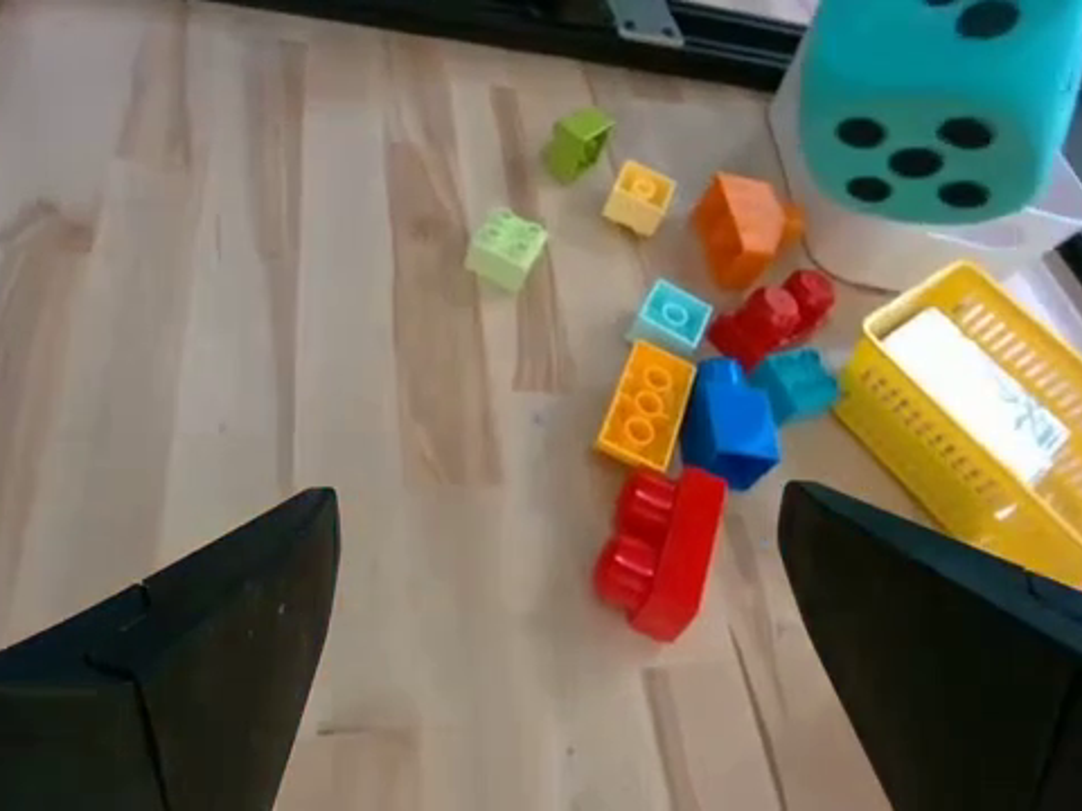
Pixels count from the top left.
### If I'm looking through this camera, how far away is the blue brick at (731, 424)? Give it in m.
0.322 meters or so.

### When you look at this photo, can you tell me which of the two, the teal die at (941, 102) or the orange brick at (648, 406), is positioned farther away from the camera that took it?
The orange brick, I'd say.

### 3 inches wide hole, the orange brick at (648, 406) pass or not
Yes

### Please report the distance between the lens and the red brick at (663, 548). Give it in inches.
Approximately 11.3 inches.

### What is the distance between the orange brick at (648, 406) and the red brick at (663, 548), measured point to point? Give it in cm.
I get 7.2 centimeters.

